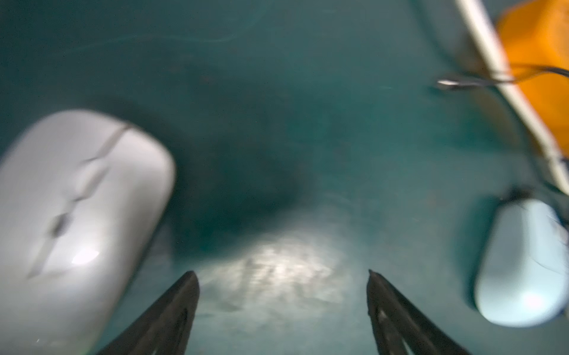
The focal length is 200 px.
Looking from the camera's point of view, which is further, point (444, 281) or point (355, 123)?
point (444, 281)

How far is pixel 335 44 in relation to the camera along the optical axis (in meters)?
0.128

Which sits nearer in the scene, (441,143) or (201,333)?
(201,333)

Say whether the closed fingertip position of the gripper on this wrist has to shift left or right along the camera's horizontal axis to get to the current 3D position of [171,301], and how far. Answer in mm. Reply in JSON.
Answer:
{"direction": "left", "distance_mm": 42}

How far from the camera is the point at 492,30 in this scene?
16.2 cm

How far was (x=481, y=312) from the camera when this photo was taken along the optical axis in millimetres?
193

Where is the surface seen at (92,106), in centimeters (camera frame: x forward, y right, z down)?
(9.5, -9.1, -2.9)

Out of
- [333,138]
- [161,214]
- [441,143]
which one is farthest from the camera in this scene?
[441,143]

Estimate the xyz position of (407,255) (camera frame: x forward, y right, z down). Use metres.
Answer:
(0.160, 0.102, 0.063)

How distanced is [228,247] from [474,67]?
0.763 ft

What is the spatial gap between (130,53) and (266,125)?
7.5 cm

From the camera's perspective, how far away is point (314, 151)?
130mm

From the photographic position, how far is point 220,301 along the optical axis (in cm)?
12.0

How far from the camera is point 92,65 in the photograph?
0.094 metres

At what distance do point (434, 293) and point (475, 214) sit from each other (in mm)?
77

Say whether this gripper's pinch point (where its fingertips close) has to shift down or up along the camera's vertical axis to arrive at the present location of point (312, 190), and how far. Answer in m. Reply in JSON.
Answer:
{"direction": "up", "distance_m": 0.039}

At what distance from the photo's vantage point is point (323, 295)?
14.0 cm

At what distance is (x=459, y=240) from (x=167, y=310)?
22.5cm

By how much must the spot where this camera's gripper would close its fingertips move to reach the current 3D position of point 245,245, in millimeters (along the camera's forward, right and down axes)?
(26, -22, -9)

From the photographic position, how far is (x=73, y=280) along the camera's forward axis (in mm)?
79

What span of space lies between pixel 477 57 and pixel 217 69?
0.681 feet

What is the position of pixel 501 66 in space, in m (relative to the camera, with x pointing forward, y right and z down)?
(0.156, 0.174, -0.078)

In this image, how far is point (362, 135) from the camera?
0.139m

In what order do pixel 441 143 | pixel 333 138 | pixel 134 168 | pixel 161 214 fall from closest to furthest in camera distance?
pixel 134 168 → pixel 161 214 → pixel 333 138 → pixel 441 143

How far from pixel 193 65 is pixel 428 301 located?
244mm

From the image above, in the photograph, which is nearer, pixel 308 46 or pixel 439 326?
pixel 308 46

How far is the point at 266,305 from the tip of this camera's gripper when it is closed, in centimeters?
4.5
